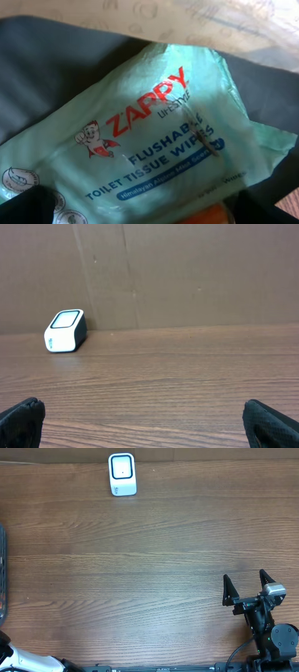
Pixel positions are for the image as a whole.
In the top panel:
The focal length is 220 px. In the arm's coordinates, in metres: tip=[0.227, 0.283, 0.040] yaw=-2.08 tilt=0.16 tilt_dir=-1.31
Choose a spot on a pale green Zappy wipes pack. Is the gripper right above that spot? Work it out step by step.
Pale green Zappy wipes pack: at (127, 155)
Going straight down, the gripper lands at: (139, 199)
Offset right in the image ~ -0.006 m
Offset up in the image ~ 0.023 m
Image right, in the arm's axes = (cos(yaw), sin(yaw)) = (cos(-2.08), sin(-2.08)) = (-0.487, -0.873)
Image up, in the arm's axes = (-sin(yaw), cos(yaw)) = (0.873, -0.487)
Move = offset right * image right + offset up * image up = -0.006 * (-0.487, -0.873) + 0.023 * (0.873, -0.487) = (0.023, -0.006) m
Goal = tip + move = (0.227, 0.283) + (0.023, -0.006) = (0.250, 0.277) m
Length of the move = sqrt(0.023**2 + (-0.006)**2) = 0.024 m
Lined up (within 0.02 m)? 0.024 >= 0.02, so no
